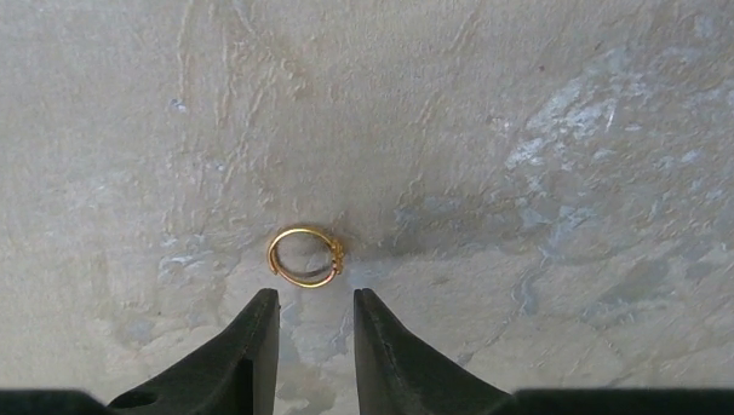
### So which is further, the spot at (171, 330) or the worktop at (40, 92)?
My answer is the spot at (171, 330).

### is the spot at (189, 196) closer than 13 inches to the camera
Yes or no?
yes

### In terms of depth, which comes first from the camera: the spot at (374, 318) or the spot at (168, 65)?
The spot at (374, 318) is the nearer one.

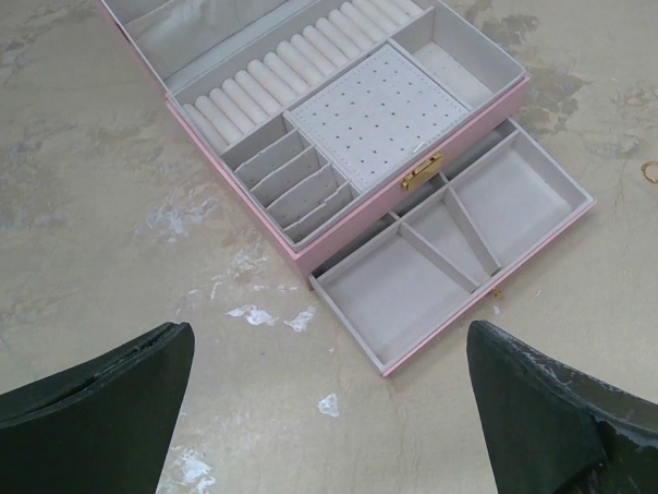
### So which is further, the spot at (130, 390) or the spot at (496, 261)?
My answer is the spot at (496, 261).

### is the pink box at (243, 167) closer than 20 inches to the camera
Yes or no?
yes

### In terms of depth, which comes first from the camera: the spot at (35, 447) or the spot at (111, 315)?
The spot at (35, 447) is the nearer one.

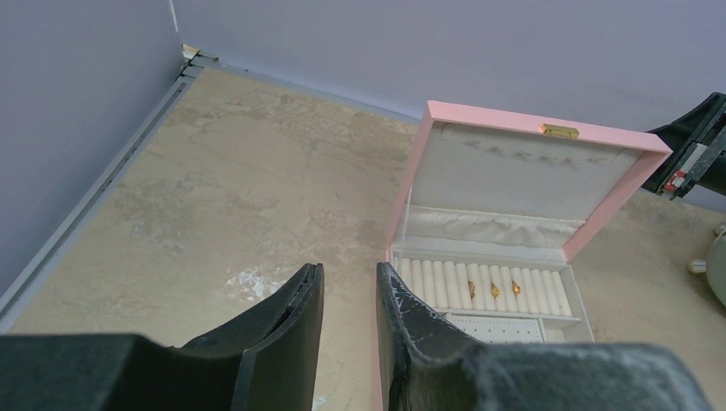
### So which is further, the spot at (320, 20) or the mixed jewelry at (493, 291)?
My answer is the spot at (320, 20).

### is the raised lid at (522, 175) closer than 30 inches to the camera
Yes or no?
yes

### In terms of depth, which comes first from the camera: the spot at (61, 177) or the spot at (644, 286)?
The spot at (61, 177) is the nearer one.

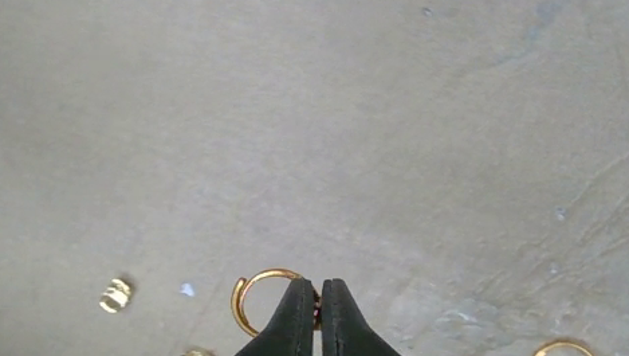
### So which is further, the spot at (511, 234) or the spot at (114, 128)?
My answer is the spot at (114, 128).

### is the spot at (124, 87) closer than 5 inches to the camera
Yes or no?
no

### In terms of depth, which comes first from the camera: the spot at (91, 312) or the spot at (419, 263)?
The spot at (419, 263) is the nearer one.

